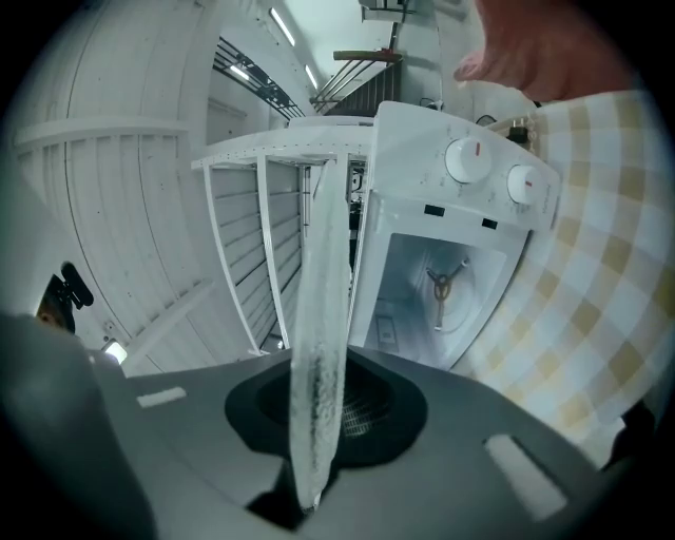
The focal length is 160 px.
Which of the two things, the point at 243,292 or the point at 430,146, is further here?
the point at 243,292

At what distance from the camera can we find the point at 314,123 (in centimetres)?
218.6

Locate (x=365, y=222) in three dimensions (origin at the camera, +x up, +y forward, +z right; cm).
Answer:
(5.3, 17.2, 3.3)

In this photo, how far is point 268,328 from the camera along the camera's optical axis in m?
1.938

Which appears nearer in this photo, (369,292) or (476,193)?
(476,193)

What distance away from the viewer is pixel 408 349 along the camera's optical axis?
0.371m

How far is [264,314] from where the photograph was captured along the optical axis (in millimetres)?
1799

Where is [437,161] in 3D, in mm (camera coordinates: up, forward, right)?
(94, 110, 88)

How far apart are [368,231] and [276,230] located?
3.265ft

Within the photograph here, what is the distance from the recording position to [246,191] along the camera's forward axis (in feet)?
3.880

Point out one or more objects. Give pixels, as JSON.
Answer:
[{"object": "plate", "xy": [322, 285]}]

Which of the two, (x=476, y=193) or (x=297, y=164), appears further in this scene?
(x=297, y=164)

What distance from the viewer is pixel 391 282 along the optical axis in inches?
19.67

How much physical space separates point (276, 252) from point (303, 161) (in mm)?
728

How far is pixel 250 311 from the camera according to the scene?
1.503 meters

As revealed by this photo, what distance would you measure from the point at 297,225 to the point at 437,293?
51.31 inches

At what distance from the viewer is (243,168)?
1.054 m

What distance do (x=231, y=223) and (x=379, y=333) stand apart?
1.274 metres
